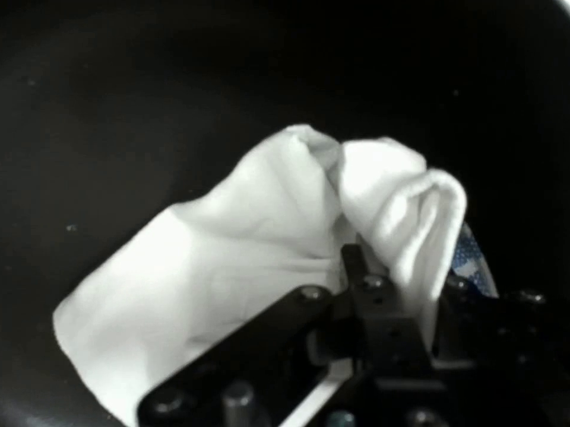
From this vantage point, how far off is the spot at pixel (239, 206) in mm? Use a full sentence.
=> The scene depth at the spot at pixel (239, 206) is 182 mm.
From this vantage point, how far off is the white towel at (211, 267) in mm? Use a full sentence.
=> The scene depth at the white towel at (211, 267) is 181 mm.
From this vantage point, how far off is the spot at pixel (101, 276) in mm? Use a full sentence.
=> The scene depth at the spot at pixel (101, 276) is 187 mm.
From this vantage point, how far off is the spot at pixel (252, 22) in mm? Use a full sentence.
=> The scene depth at the spot at pixel (252, 22) is 170 mm.
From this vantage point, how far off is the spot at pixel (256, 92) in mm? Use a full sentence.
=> The scene depth at the spot at pixel (256, 92) is 184 mm.
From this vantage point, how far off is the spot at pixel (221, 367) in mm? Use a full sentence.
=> The scene depth at the spot at pixel (221, 367) is 93 mm.
